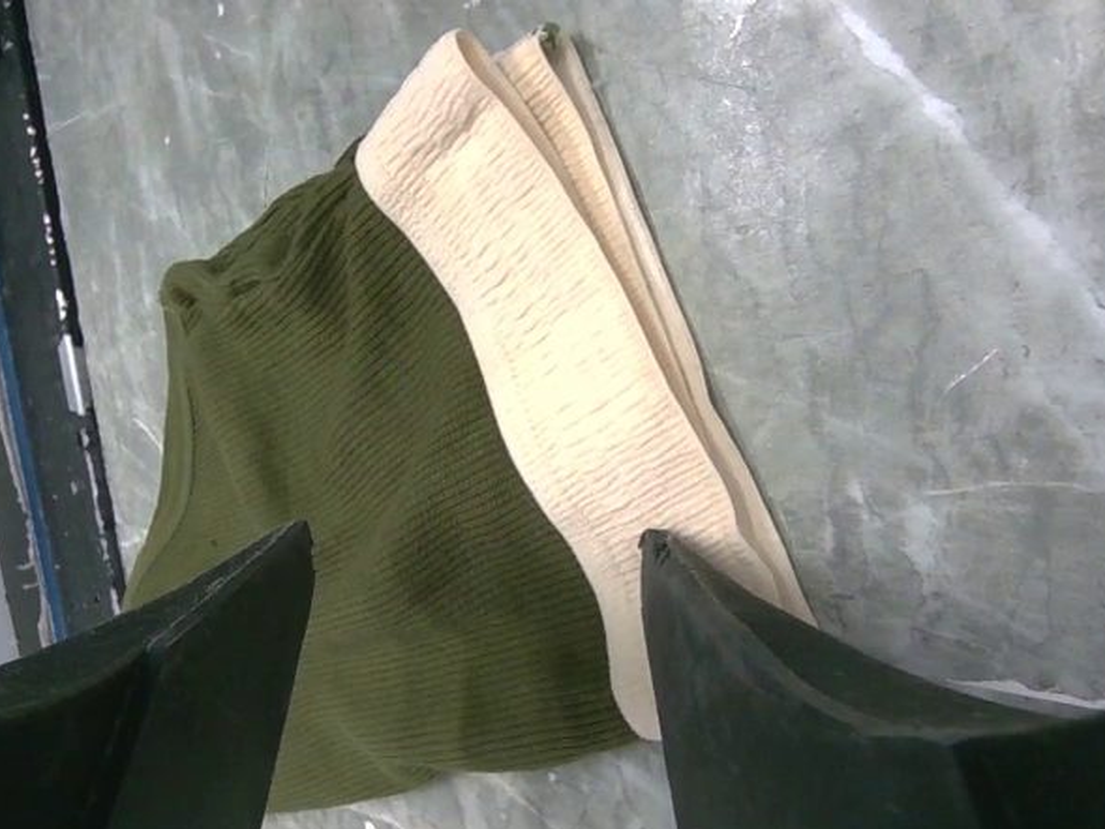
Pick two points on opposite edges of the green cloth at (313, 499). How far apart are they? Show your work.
True size ≈ 14.4 cm
Edge pixels: (198, 262), (445, 771)
Size in pixels = √((445 - 198)² + (771 - 262)²) = 566 px
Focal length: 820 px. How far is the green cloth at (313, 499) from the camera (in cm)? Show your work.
Depth = focal length × true size / size in pixels = 820 × 14.4 / 566 = 20.9 cm
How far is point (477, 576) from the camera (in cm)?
17.7
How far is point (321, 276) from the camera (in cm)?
19.2
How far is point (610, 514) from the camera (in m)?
0.151
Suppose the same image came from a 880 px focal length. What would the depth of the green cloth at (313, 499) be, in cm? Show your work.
Depth = focal length × true size / size in pixels = 880 × 14.4 / 566 = 22.4 cm
